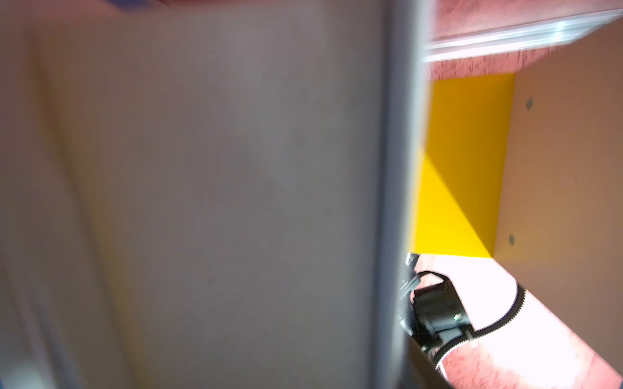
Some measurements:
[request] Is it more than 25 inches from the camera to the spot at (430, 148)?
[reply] nope
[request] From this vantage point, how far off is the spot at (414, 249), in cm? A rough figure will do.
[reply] It's roughly 29 centimeters from the lens.
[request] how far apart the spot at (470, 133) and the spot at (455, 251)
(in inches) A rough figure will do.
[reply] It comes to 5 inches.
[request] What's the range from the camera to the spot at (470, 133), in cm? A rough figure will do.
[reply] 25 centimeters from the camera.
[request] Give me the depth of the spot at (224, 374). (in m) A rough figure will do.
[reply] It's 0.06 meters away.
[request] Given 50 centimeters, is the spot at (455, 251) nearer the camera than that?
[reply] yep
